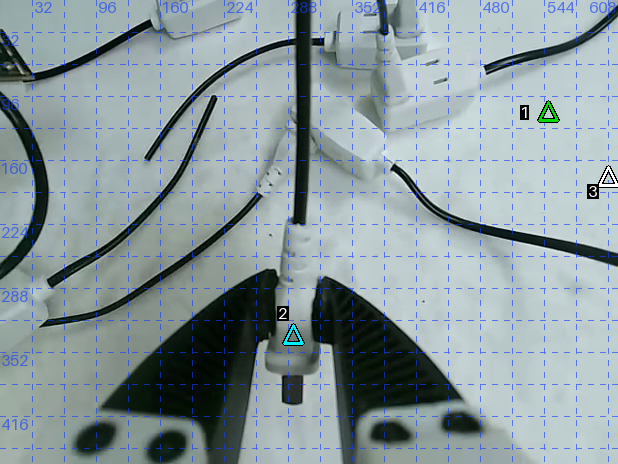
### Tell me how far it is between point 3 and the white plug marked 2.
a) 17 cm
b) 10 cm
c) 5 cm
a) 17 cm

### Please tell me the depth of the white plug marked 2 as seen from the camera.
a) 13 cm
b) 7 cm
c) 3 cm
a) 13 cm

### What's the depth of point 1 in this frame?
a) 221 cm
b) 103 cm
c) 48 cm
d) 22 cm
d) 22 cm

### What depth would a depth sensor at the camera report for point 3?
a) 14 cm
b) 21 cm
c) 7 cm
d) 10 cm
b) 21 cm

